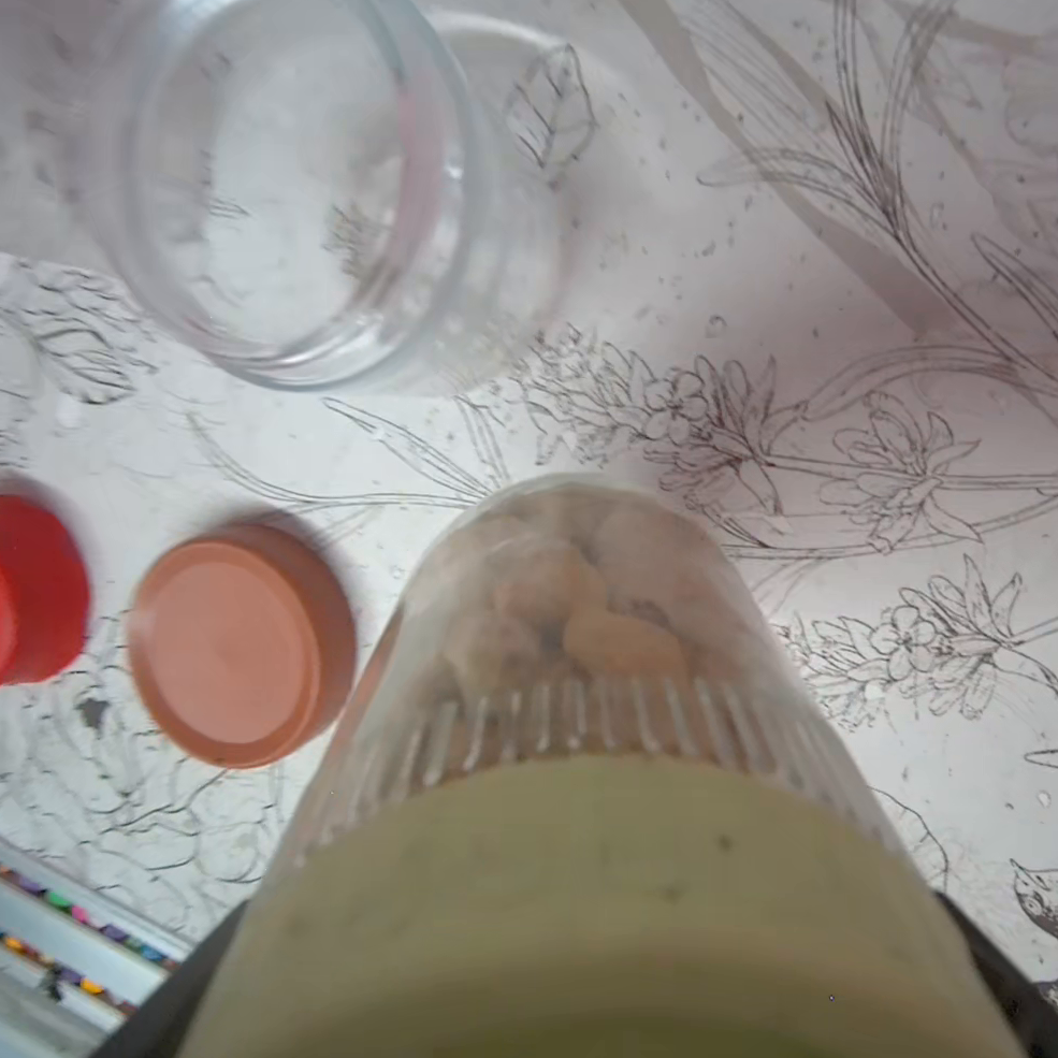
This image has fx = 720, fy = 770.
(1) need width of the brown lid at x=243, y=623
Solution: 8.5 centimetres.
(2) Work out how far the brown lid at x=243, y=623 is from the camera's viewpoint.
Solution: 25.8 centimetres.
